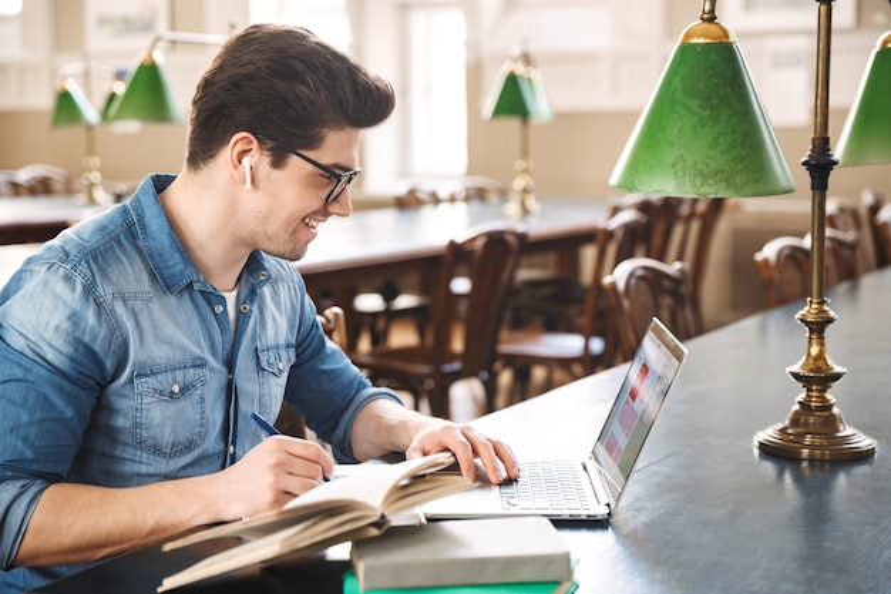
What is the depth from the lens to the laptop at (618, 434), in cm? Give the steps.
Edges: (427, 519), (663, 325)
Physical span across the view ≈ 37.7 cm
Span in the image = sqrt((663 - 427)^2 + (519 - 325)^2) = 306 px
Focal length ≈ 1300 px
Depth = focal length * physical span / span in the image = 1300 * 37.7 / 306 = 160.2 cm
